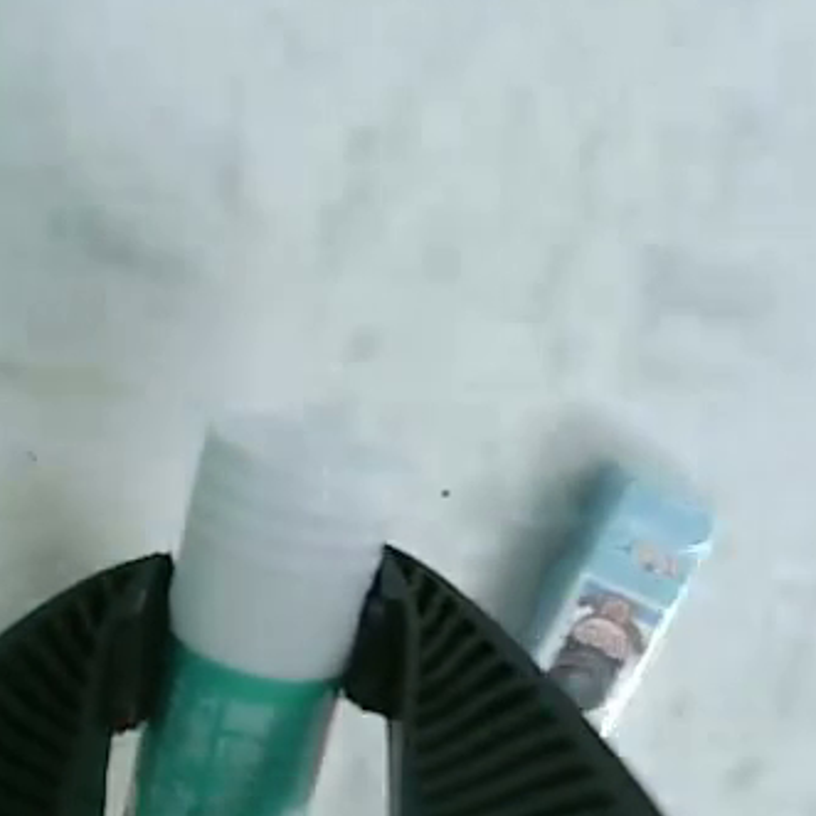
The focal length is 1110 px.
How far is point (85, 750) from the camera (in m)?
0.10
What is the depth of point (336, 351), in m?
0.17
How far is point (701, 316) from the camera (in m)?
0.17
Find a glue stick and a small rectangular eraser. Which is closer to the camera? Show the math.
Glue stick: pixel (257, 550), depth ≈ 12.2 cm
Small rectangular eraser: pixel (615, 595), depth ≈ 15.9 cm
Depths: 12.2 < 15.9
Closer to the camera: glue stick
